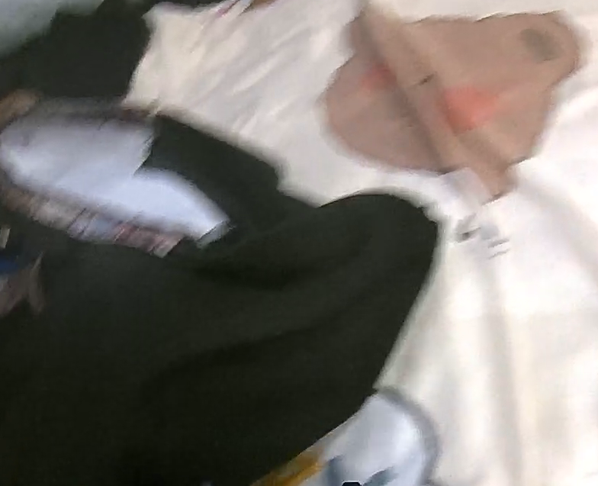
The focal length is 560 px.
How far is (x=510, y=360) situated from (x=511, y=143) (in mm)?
119

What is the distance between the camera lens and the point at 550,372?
19.7 cm

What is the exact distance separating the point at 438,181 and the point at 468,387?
115 mm

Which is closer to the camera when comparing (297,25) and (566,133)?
(566,133)

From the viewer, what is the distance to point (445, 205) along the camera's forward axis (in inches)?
10.78

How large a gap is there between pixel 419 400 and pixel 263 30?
39.9cm

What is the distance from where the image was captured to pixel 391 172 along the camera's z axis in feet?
1.013

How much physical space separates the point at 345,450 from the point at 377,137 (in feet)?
0.611

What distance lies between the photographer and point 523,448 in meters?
0.184

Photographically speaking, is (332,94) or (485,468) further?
(332,94)

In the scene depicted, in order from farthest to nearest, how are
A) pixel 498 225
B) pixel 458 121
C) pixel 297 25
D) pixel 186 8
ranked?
pixel 186 8
pixel 297 25
pixel 458 121
pixel 498 225

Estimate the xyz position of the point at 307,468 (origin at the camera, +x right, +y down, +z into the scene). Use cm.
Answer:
(0.4, 9.3, 22.5)

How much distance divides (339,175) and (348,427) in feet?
0.510

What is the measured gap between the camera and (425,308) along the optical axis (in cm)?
24.5

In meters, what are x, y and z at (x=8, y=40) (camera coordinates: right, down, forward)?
(-0.332, -0.255, 0.582)

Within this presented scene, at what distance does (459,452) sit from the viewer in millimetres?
197

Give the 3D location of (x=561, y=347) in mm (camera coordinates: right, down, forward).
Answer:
(101, 36, 200)

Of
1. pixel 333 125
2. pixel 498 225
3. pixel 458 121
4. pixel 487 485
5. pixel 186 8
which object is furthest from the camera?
pixel 186 8

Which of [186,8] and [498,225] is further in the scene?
[186,8]

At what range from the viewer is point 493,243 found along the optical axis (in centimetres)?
24.6

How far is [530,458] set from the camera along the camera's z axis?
18.1cm

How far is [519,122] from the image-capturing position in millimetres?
280

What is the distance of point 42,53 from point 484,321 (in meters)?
0.554
